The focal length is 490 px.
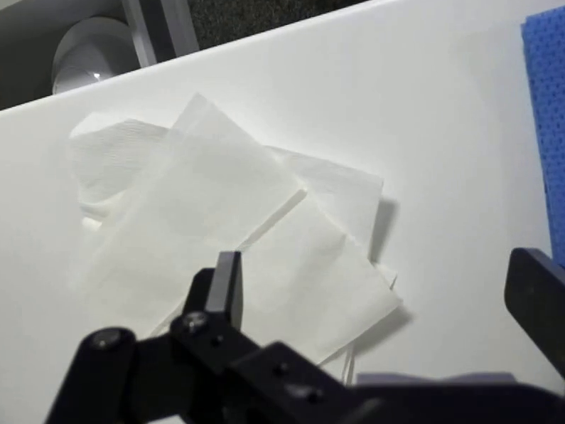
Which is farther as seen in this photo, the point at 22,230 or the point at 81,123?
the point at 22,230

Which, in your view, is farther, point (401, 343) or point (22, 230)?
point (22, 230)

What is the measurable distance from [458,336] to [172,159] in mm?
192

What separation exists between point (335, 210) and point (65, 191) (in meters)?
0.206

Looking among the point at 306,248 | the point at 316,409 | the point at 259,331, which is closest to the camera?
the point at 316,409

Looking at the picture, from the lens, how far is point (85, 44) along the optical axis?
20.46 inches

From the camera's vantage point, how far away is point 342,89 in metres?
0.249

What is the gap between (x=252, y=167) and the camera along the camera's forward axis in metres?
0.275

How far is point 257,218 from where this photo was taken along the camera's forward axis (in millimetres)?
289

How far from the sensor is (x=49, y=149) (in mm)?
343

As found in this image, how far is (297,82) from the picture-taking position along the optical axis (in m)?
0.258

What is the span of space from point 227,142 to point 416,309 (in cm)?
14.1

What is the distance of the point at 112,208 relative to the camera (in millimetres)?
332

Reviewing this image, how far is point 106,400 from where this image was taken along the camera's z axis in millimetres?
90

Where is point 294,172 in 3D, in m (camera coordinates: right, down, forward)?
(0.007, -0.022, 0.268)

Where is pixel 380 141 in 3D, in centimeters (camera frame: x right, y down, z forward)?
(5.0, -3.6, 25.0)

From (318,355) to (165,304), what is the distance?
0.378 ft

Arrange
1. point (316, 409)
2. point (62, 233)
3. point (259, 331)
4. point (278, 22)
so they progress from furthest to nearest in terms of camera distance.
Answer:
point (278, 22) > point (62, 233) > point (259, 331) > point (316, 409)

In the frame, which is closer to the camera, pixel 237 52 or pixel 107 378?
pixel 107 378

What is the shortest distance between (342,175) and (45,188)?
23.0 centimetres

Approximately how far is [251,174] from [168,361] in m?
0.173

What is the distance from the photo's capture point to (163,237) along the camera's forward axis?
0.322m

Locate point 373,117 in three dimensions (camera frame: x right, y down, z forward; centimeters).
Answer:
(4.6, -4.8, 24.8)
